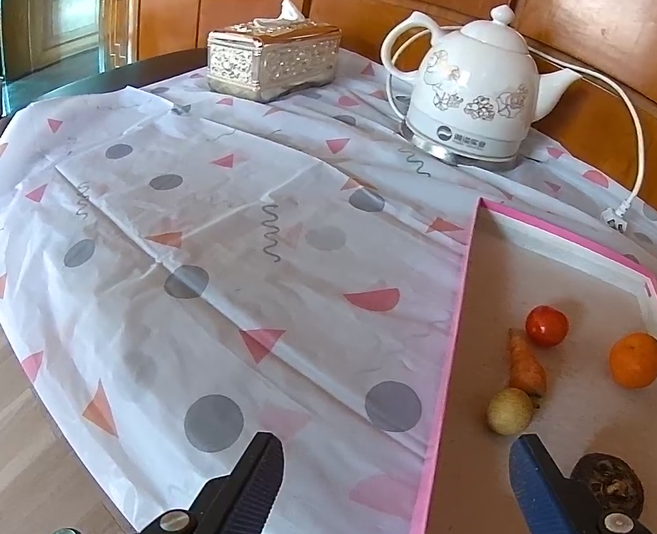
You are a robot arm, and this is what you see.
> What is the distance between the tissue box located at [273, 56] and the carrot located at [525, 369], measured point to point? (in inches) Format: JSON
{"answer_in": 18.5}
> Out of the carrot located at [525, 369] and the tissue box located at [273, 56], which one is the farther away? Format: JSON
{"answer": "tissue box"}
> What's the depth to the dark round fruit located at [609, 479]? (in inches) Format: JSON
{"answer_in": 5.7}
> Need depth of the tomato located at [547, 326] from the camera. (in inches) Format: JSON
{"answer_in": 9.1}
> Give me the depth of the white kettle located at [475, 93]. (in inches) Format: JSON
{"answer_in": 15.3}
